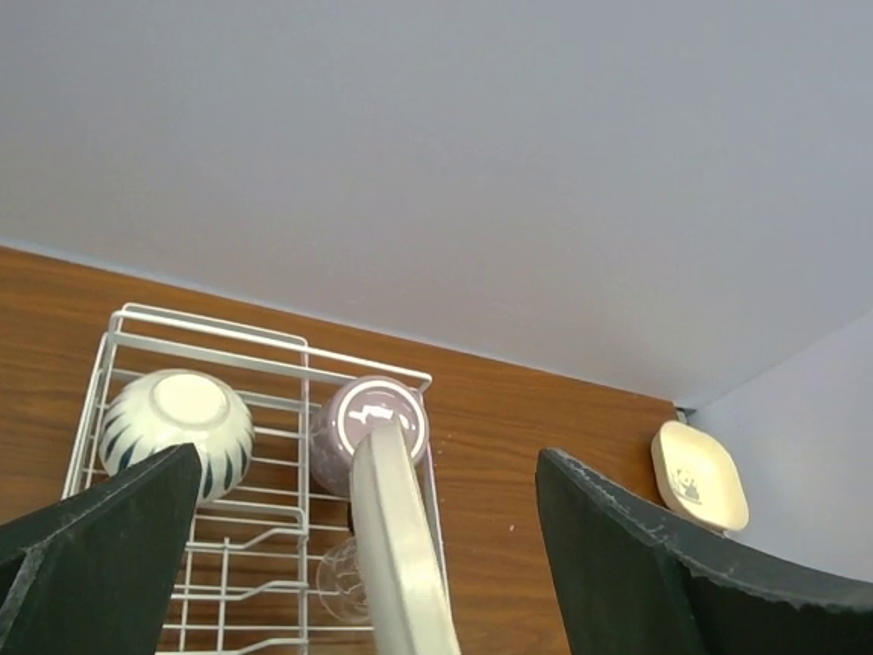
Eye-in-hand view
<question>Pushed sideways the short way to the frame's border, which border does the white bowl @ (170, 407) hit, right or left?
(1) right
(2) left</question>
<answer>2</answer>
<question>If the white bowl @ (170, 407) gets towed away from the middle of the image, which side goes first, left or right?
(1) right
(2) left</question>
<answer>2</answer>
<question>Hit the dish rack @ (252, 649) from its left side, as seen in the image: would it move toward the picture's middle?
(1) yes
(2) no</question>
<answer>1</answer>
